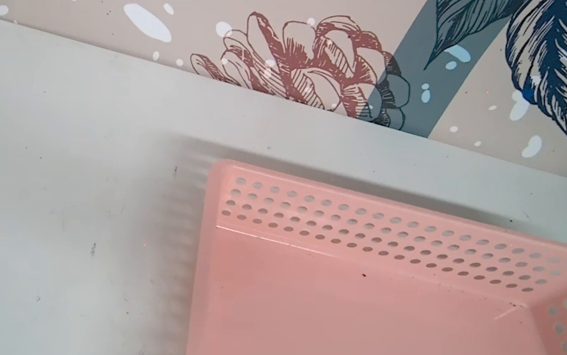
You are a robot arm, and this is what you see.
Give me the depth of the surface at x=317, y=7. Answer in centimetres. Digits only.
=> 49.2
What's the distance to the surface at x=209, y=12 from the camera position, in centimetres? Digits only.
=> 48.4
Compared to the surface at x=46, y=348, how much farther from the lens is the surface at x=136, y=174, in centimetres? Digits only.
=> 11.6
